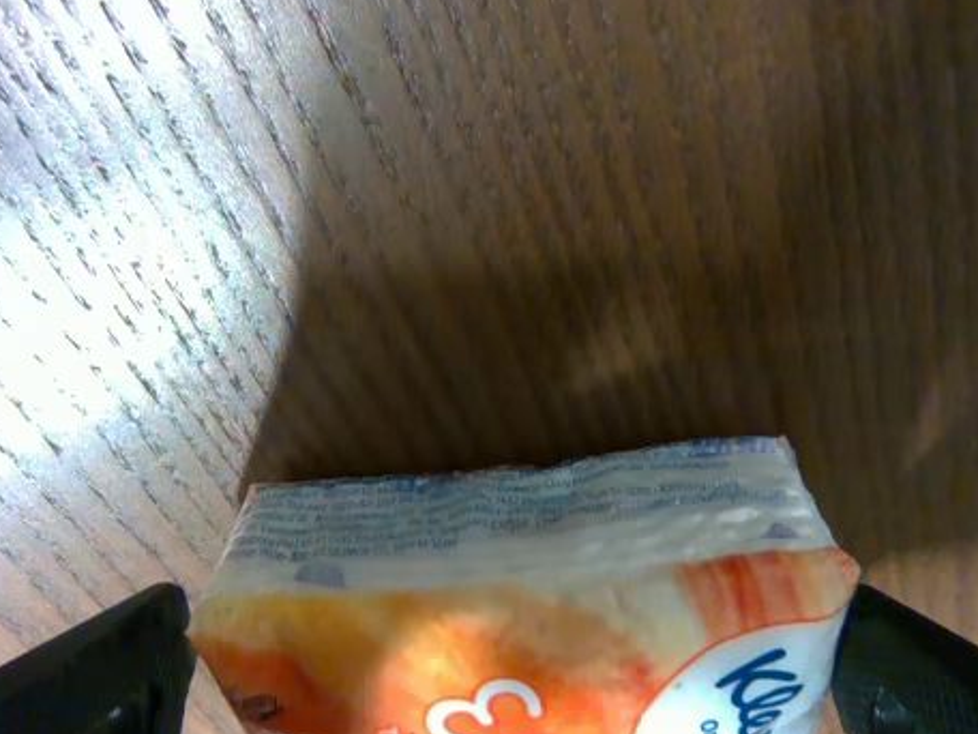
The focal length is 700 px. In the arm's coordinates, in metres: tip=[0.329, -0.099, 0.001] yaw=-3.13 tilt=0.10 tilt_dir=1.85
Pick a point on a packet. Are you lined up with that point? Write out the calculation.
Packet: at (578, 610)
Spot straight below the gripper: (498, 623)
Gap right in the image ≈ 0.008 m
Gap up in the image ≈ 0.018 m
Image right, in the arm's axes = (cos(yaw), sin(yaw)) = (cos(-3.13), sin(-3.13)) = (-1.000, -0.012)
Image up, in the arm's axes = (-sin(yaw), cos(yaw)) = (0.012, -1.000)
Move = gap right × image right + gap up × image up = 0.008 × (-1.000, -0.012) + 0.018 × (0.012, -1.000) = (-0.008, -0.018) m
Target = tip + move = (0.329, -0.099) + (-0.008, -0.018) = (0.321, -0.117) m
Distance to move = √((-0.008)² + (-0.018)²) = 0.01970 m
Lined up (within 0.02 m)? 0.01970 < 0.02, so yes
